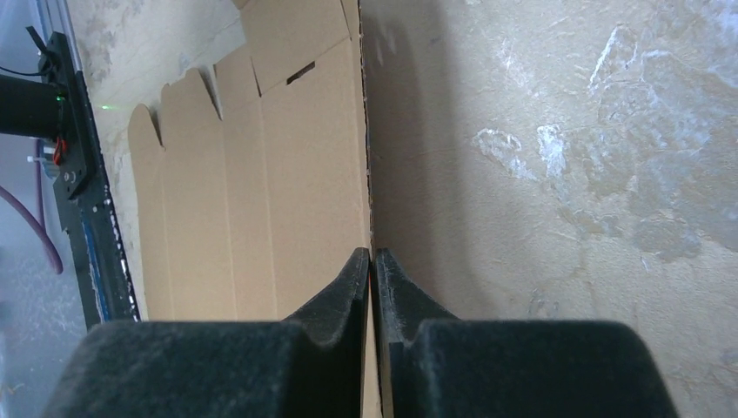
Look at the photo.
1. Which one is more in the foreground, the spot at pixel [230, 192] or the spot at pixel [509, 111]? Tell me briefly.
Looks like the spot at pixel [509, 111].
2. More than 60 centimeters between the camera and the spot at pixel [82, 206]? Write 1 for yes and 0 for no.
0
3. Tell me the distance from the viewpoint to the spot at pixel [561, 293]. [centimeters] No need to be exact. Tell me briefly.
15 centimeters, roughly.
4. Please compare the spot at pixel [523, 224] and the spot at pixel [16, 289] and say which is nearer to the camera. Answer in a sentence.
The spot at pixel [523, 224] is nearer the lens.
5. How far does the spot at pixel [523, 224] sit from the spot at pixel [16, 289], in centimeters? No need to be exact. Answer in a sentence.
My estimate is 75 centimeters.
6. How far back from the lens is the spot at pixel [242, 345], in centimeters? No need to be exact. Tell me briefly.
Roughly 3 centimeters.
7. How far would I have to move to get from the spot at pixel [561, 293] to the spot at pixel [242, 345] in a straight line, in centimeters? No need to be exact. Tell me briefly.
Around 15 centimeters.
